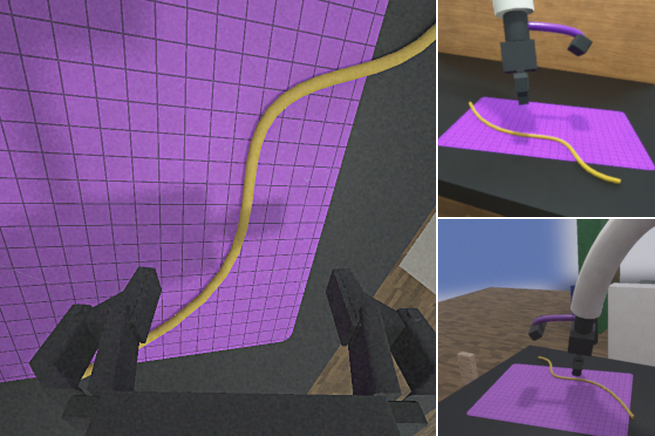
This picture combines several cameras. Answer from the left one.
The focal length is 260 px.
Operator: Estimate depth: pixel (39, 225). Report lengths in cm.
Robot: Estimated at 15 centimeters.
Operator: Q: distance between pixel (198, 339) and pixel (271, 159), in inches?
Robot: Around 6 inches, point to point.
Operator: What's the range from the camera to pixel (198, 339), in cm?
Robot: It's roughly 22 centimeters from the lens.
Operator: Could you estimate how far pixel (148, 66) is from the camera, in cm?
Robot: Estimated at 13 centimeters.
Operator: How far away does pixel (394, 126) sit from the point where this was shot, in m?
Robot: Close to 0.16 meters.
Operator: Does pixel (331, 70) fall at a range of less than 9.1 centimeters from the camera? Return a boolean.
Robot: false
